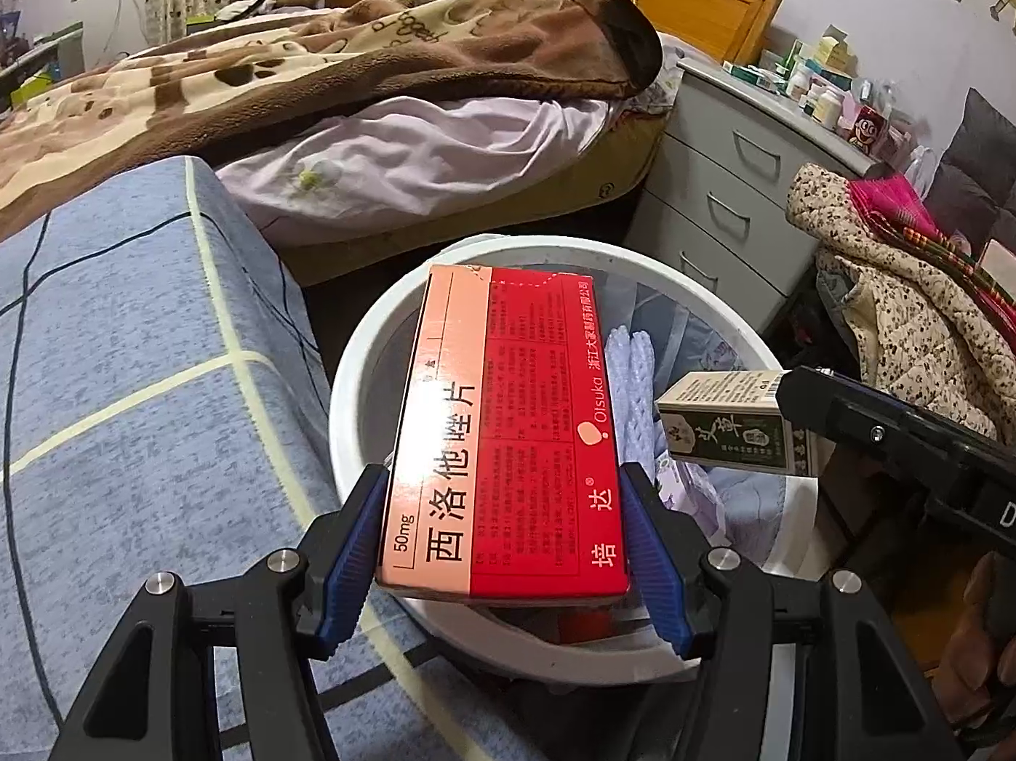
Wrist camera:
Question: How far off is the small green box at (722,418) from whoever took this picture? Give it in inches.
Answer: 6.6 in.

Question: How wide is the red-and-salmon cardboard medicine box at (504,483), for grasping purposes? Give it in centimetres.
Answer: 5.7 cm.

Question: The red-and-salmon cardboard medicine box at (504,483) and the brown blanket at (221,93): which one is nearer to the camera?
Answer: The red-and-salmon cardboard medicine box.

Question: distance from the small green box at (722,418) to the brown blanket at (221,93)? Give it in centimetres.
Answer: 86.8 cm.

